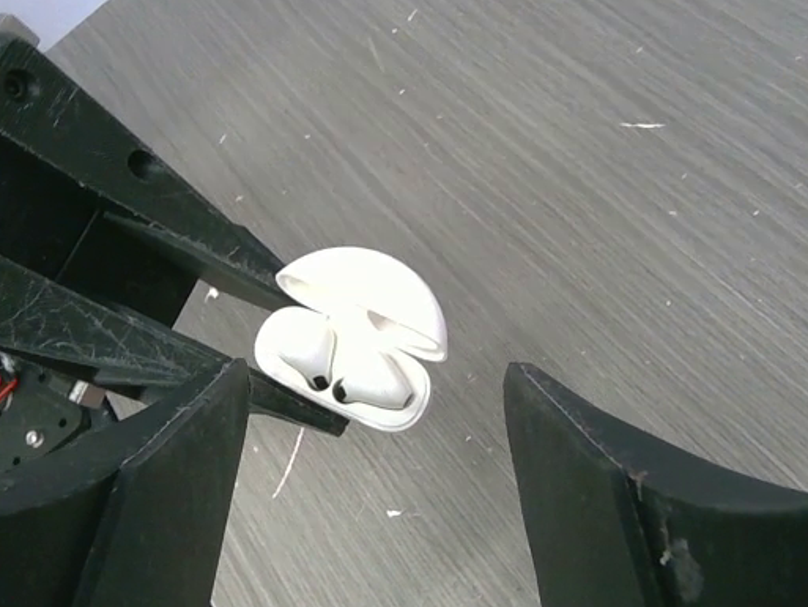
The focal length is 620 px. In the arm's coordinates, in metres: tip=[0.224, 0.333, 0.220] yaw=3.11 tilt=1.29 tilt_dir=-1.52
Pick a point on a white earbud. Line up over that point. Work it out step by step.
White earbud: at (309, 344)
Where the gripper would land: (379, 379)
Error right in the image: about -0.018 m
Error up in the image: about 0.009 m
Image right, in the arm's axes = (cos(yaw), sin(yaw)) = (cos(3.11), sin(3.11)) = (-1.000, 0.032)
Image up, in the arm's axes = (-sin(yaw), cos(yaw)) = (-0.032, -1.000)
Move = error right * image right + error up * image up = -0.018 * (-1.000, 0.032) + 0.009 * (-0.032, -1.000) = (0.018, -0.010) m
Target = tip + move = (0.224, 0.333) + (0.018, -0.010) = (0.242, 0.323) m
Distance to move = sqrt(0.018^2 + (-0.010)^2) = 0.021 m
Lined up before moving (within 0.02 m)? 0.021 >= 0.02, so no
